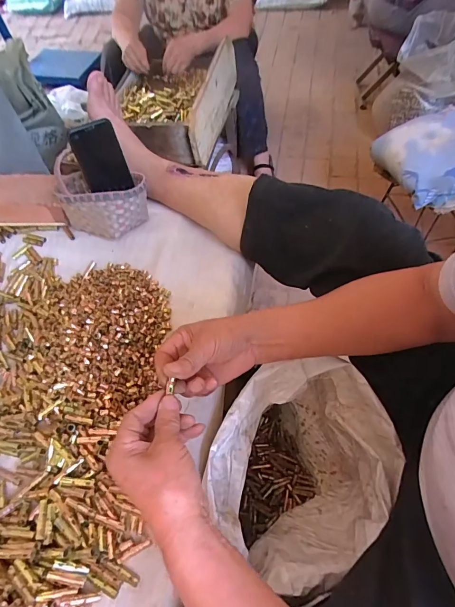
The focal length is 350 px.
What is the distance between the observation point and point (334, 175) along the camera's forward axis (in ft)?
5.07

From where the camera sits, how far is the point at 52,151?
1251mm

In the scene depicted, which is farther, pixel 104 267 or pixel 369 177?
pixel 369 177

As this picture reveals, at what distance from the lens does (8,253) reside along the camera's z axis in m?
0.67

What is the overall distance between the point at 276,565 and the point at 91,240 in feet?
1.87

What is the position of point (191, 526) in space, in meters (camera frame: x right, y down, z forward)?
(-0.030, 0.185, 0.291)

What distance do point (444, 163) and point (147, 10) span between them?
3.677 feet

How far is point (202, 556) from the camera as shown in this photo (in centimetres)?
28.2

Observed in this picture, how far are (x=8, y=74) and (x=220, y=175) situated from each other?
3.108 ft

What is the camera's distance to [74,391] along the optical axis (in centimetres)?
46.9

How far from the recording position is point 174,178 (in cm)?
64.6

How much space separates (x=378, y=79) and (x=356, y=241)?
2086 millimetres

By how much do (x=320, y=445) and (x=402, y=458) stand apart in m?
0.21

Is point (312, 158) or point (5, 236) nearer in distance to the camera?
point (5, 236)

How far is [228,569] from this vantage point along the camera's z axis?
0.935 ft

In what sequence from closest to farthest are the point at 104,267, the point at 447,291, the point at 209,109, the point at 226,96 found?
the point at 447,291
the point at 104,267
the point at 209,109
the point at 226,96

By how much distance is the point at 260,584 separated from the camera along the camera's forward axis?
286mm

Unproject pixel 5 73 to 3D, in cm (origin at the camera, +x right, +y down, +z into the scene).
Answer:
(-68.4, -70.9, 108.2)

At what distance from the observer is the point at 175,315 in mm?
554

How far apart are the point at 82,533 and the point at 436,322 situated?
1.536 feet

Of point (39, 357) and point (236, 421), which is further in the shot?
point (39, 357)

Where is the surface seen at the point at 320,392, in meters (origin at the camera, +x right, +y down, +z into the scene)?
(0.161, 0.153, 0.607)

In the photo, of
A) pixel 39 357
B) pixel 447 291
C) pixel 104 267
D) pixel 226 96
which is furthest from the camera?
pixel 226 96
